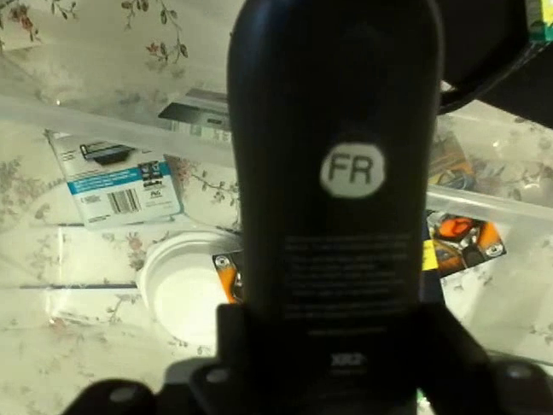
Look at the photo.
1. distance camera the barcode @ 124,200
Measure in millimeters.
603 mm
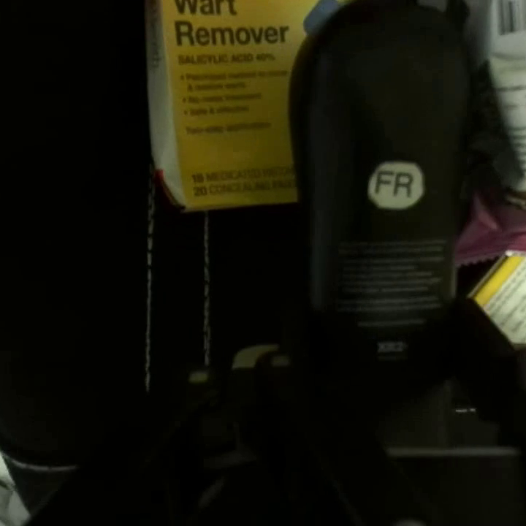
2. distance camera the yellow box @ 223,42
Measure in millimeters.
170 mm
